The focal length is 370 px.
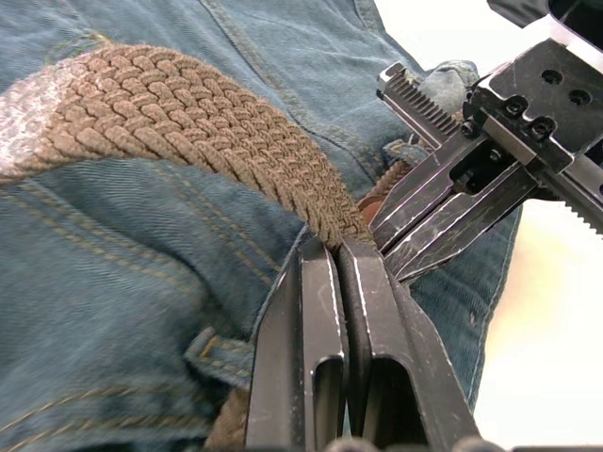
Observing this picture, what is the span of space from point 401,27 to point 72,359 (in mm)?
403

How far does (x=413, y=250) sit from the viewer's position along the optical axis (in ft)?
0.392

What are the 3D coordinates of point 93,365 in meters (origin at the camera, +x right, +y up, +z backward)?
(-0.055, -0.038, -0.098)

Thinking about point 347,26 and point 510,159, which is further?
point 347,26

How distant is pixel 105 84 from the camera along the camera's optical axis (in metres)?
0.067

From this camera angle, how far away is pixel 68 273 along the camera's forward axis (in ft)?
0.389

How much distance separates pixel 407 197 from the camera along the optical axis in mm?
128

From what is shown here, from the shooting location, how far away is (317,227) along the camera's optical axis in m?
0.083

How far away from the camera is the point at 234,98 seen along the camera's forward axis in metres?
0.078

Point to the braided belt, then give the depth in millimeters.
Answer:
(189, 123), 70 millimeters

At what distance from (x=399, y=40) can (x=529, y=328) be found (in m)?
0.288

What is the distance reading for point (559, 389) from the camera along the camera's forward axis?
0.518 ft

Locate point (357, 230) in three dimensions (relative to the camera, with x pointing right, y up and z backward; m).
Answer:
(0.014, -0.001, -0.094)

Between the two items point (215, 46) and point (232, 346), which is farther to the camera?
point (215, 46)

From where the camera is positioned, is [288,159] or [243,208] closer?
[288,159]

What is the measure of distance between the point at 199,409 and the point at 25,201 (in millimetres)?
91

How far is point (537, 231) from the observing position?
0.228m

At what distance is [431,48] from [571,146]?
1.025 ft
